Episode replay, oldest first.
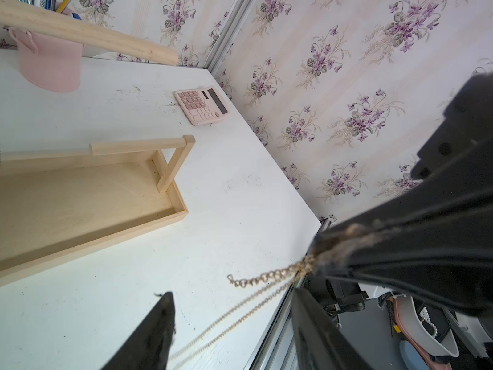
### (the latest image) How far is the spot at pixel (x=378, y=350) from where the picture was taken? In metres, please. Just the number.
0.595

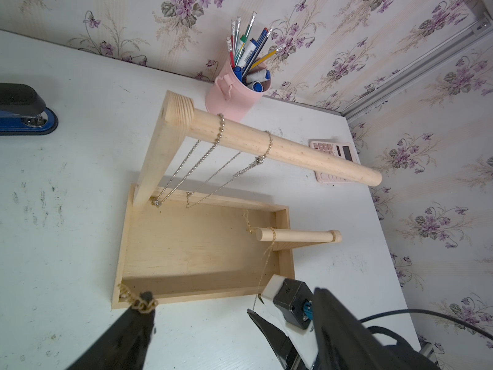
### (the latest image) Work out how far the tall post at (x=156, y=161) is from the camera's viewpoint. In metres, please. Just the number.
0.157

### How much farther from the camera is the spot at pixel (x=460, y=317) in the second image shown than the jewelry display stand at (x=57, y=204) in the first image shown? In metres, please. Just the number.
0.298

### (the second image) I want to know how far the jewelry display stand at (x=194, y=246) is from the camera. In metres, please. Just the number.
0.347

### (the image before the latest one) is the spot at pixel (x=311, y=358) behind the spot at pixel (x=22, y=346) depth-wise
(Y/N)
N

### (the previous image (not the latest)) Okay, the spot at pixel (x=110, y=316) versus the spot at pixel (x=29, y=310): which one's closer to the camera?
spot at pixel (x=29, y=310)

